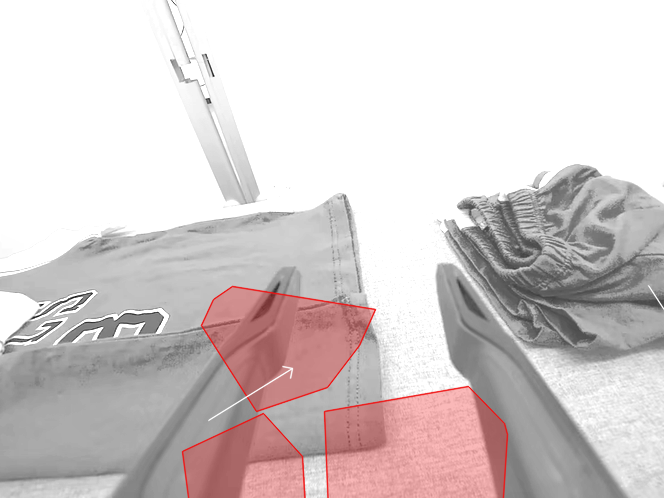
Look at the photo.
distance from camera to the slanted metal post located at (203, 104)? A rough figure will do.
611 millimeters
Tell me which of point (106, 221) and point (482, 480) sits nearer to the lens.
Point (482, 480)
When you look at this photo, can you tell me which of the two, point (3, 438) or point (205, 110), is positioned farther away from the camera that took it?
Point (205, 110)
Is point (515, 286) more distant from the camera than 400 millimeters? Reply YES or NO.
NO
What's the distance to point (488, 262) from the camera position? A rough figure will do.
244 millimeters
